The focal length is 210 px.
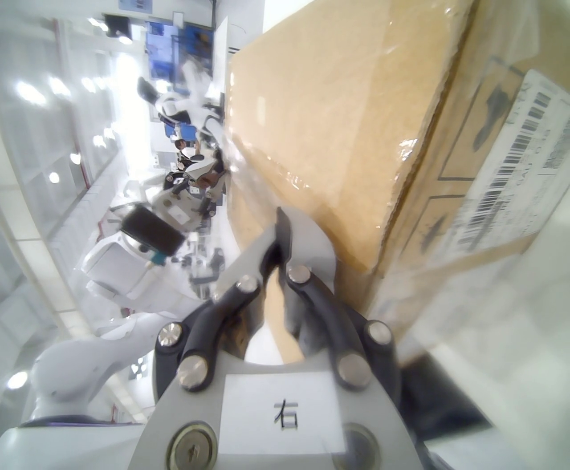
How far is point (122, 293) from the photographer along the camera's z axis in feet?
1.114

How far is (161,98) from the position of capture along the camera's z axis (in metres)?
1.978

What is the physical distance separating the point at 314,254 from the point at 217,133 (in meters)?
2.534

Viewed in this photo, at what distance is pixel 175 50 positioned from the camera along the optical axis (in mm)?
4489

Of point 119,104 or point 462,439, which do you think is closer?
point 462,439

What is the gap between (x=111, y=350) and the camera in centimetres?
43.2

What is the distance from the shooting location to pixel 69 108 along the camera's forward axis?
4.484 m

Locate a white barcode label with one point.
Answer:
[521,146]

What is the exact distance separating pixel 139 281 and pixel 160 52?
6121mm

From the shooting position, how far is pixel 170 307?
0.438 metres

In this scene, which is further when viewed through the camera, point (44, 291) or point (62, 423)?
point (44, 291)

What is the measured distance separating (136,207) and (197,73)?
8.067 ft

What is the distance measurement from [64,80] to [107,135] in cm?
133.4

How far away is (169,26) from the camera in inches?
170.70

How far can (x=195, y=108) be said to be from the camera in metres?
2.148

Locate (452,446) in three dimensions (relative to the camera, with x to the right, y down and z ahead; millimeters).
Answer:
(181, 227, 196)

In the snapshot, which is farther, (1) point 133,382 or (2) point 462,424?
(1) point 133,382

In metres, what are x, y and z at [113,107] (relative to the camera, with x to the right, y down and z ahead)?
(-3.901, -2.837, 4.807)
